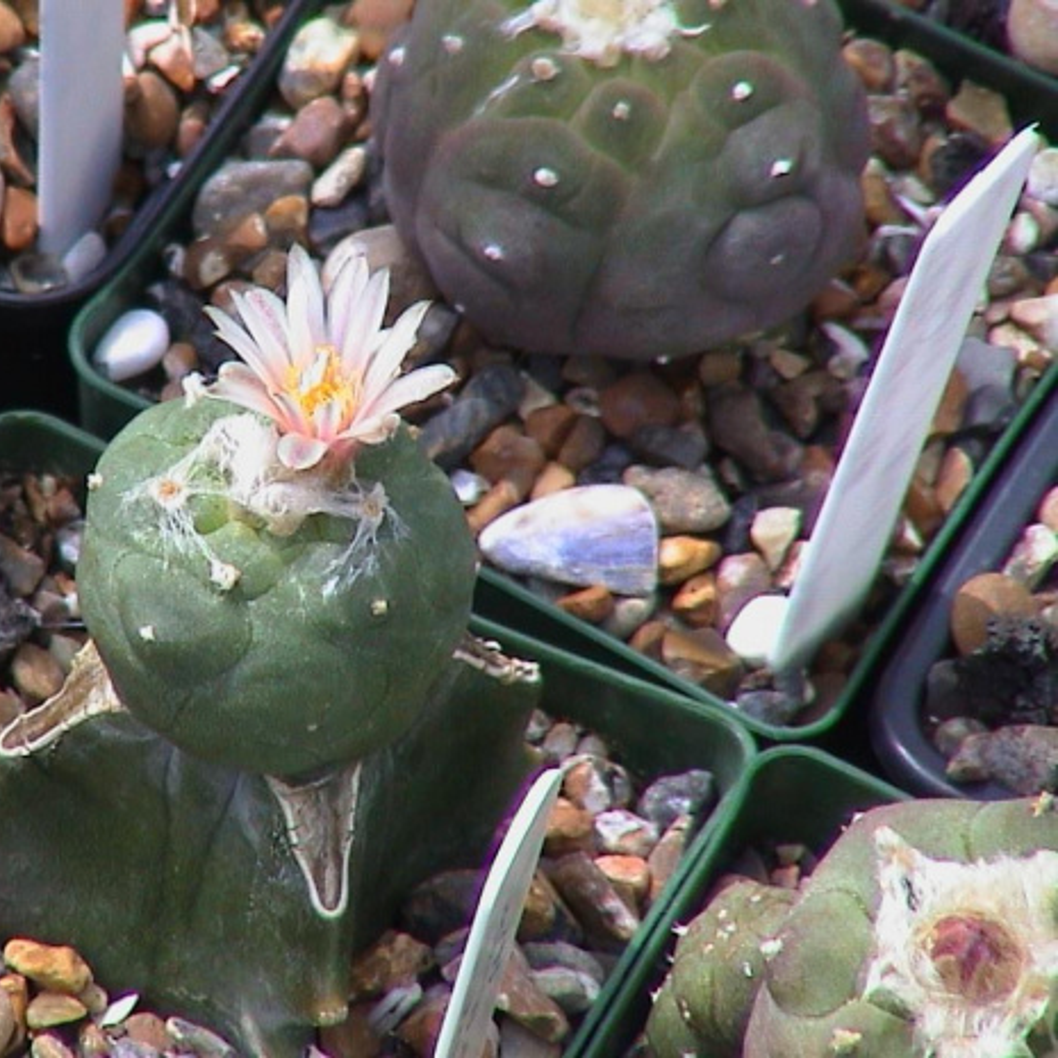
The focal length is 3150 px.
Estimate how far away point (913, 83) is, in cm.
48.7
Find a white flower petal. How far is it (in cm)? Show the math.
Location: (303, 306)
Edge pixels: (301, 246), (308, 356)
Apparent size = sqrt((308 - 301)^2 + (356 - 246)^2) = 110 px
Physical size ≈ 1.1 cm
Distance from the camera = focal length * physical size / apparent size = 3150 * 1.1 / 110 = 31.5 cm
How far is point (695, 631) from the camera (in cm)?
42.6
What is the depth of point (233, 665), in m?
0.321
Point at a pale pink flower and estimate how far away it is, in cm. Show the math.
Location: (324, 360)
Edge pixels: (205, 310), (444, 387)
Apparent size = sqrt((444 - 205)^2 + (387 - 310)^2) = 251 px
Physical size ≈ 2.5 cm
Distance from the camera = focal length * physical size / apparent size = 3150 * 2.5 / 251 = 31.4 cm
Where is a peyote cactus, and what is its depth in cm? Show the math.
Location: (280, 551)
Edge pixels: (249, 765), (308, 260)
Apparent size = sqrt((308 - 249)^2 + (765 - 260)^2) = 508 px
Physical size ≈ 5.2 cm
Distance from the camera = focal length * physical size / apparent size = 3150 * 5.2 / 508 = 32.2 cm
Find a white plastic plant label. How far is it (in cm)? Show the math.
Location: (897, 408)
Edge pixels: (792, 667), (1025, 130)
Apparent size = sqrt((1025 - 792)^2 + (667 - 130)^2) = 585 px
Physical size ≈ 6.9 cm
Distance from the camera = focal length * physical size / apparent size = 3150 * 6.9 / 585 = 37.2 cm
